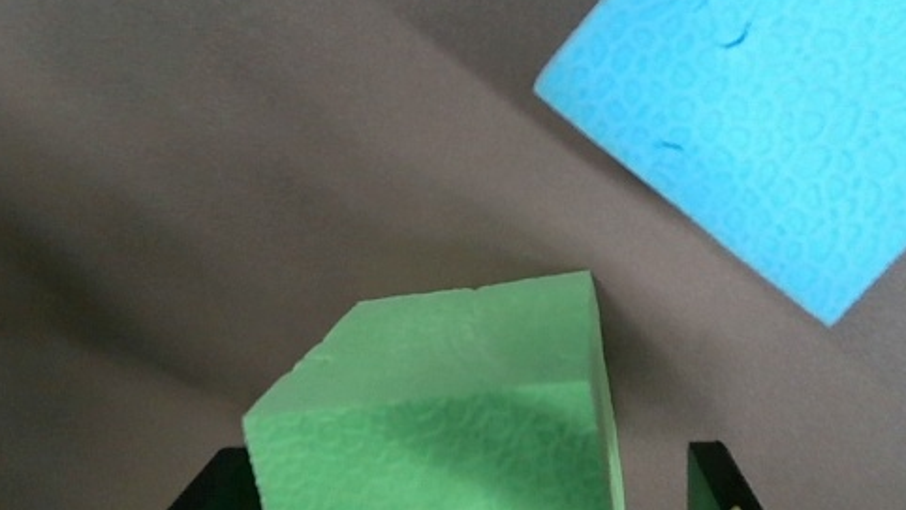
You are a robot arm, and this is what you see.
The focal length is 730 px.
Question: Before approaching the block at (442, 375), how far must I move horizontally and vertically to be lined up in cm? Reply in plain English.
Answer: 0.3 cm to the left and 3.3 cm up.

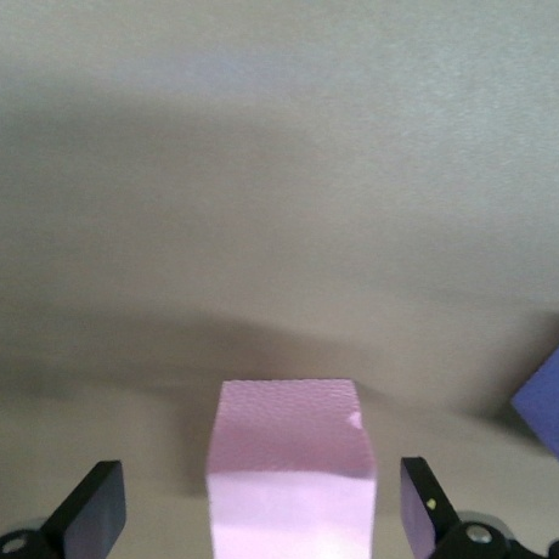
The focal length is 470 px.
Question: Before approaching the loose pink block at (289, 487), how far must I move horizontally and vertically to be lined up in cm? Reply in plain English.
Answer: 0.9 cm to the right and 0.9 cm down.

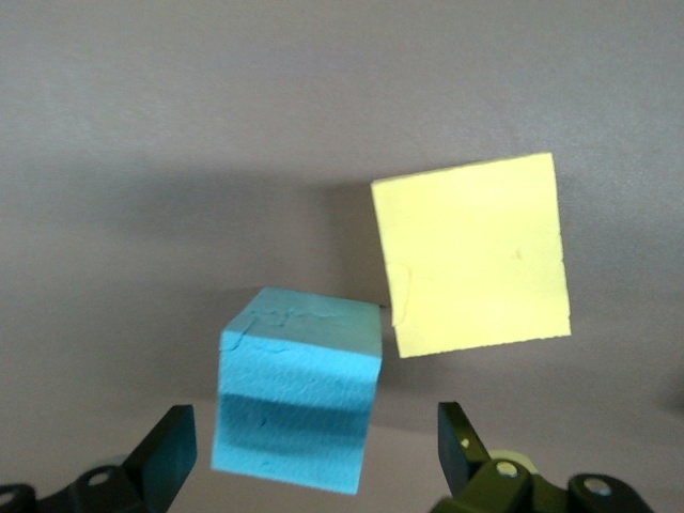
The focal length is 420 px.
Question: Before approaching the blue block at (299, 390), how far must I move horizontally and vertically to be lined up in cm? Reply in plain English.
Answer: 0.6 cm to the left and 1.2 cm up.

